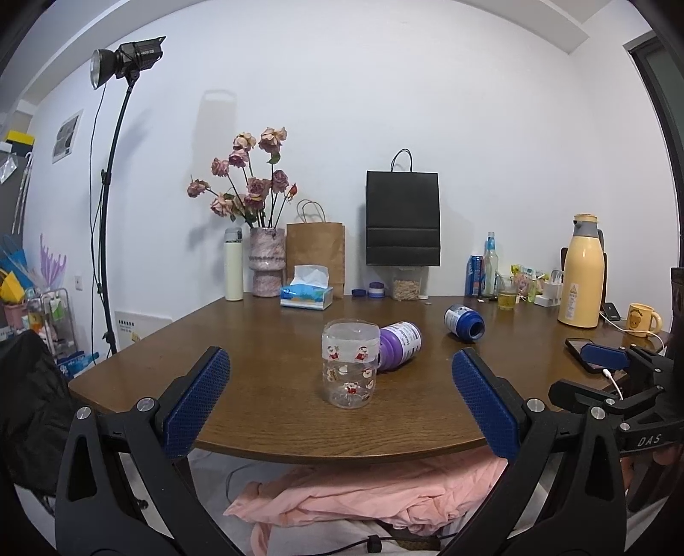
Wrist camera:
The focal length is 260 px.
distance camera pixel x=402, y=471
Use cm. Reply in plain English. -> The camera sees pixel x=402, y=471 at a depth of 26.3 cm.
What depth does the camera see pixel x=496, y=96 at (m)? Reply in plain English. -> In camera coordinates, pixel x=496, y=96 has a depth of 0.907 m.
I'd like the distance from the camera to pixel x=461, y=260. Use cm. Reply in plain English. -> The camera is separated from pixel x=461, y=260 by 99.5 cm.
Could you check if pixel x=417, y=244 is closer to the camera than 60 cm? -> no
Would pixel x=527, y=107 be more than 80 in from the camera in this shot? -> no
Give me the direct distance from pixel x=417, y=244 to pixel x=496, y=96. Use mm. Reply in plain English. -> The straight-line distance between pixel x=417, y=244 and pixel x=496, y=96 is 926 mm.
